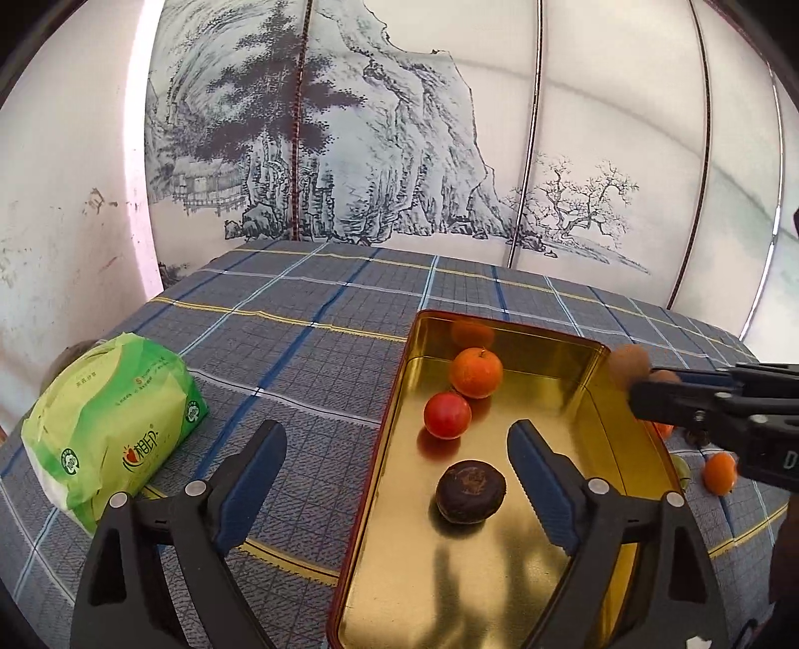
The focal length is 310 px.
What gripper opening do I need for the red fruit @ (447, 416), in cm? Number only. 3.1
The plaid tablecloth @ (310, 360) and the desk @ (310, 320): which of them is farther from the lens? desk
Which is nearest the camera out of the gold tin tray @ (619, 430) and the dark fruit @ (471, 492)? dark fruit
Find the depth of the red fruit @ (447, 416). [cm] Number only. 18.4
